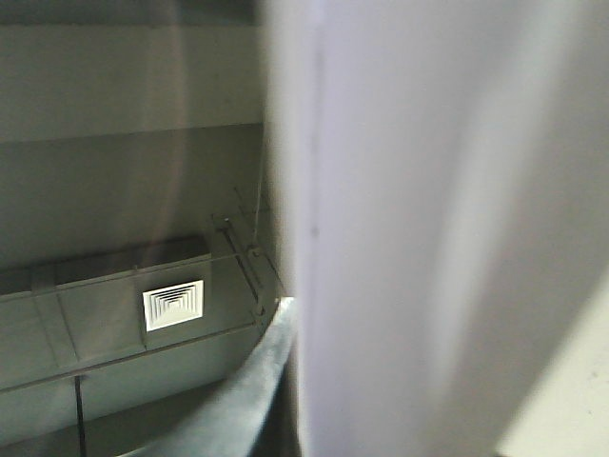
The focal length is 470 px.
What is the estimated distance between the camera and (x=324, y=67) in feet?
0.322

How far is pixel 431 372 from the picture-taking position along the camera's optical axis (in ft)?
0.278

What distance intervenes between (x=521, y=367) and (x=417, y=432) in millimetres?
167

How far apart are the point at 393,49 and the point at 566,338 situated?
23.0 cm

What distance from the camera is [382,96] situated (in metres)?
0.087

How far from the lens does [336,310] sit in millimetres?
100

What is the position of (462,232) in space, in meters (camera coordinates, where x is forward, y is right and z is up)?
(0.086, 0.028, -0.004)

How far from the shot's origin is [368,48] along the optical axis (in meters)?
0.088

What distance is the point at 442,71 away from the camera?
7.8 centimetres

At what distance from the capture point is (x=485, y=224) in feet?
0.299

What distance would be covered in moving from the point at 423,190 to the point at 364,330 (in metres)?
0.030

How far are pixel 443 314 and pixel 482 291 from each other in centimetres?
1.2

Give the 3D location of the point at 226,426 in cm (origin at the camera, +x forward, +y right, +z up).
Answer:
(6.8, -1.1, -3.0)

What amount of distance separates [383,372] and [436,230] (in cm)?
2.6

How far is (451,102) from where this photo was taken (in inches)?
3.18

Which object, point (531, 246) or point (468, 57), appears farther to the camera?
point (531, 246)

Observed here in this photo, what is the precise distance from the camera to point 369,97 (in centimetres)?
8.9

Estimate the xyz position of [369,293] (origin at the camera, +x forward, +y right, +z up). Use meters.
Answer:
(0.092, 0.013, -0.016)

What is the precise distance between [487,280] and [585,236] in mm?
33
